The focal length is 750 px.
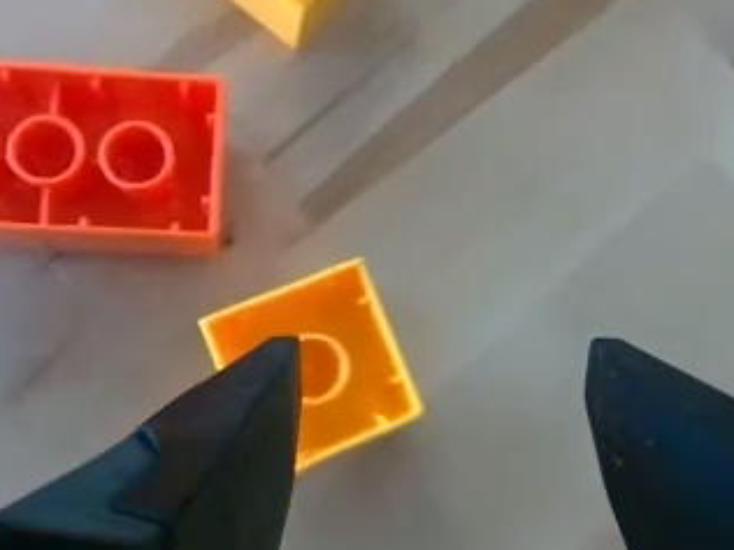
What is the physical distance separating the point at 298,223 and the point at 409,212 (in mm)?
25

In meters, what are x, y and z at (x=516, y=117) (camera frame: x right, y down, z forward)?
(0.036, -0.038, 0.178)

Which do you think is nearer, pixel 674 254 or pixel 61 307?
pixel 61 307

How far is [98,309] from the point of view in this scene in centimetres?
15.7

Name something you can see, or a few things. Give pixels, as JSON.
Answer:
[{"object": "small orange block", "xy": [317, 360]}]

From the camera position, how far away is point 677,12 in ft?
0.619

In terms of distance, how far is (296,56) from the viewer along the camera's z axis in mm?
171

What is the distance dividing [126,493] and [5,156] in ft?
0.328

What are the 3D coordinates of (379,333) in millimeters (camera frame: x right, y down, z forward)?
(3, 11, 143)

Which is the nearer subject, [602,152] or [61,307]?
[61,307]

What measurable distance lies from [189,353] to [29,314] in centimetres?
3.3

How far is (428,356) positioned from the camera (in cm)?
16.6

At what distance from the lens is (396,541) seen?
0.524 feet

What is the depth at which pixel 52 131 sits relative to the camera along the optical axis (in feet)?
0.463

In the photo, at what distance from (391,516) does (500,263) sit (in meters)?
0.060

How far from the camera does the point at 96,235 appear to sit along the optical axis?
0.139m

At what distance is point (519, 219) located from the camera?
6.85 inches

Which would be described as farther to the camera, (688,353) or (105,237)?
(688,353)
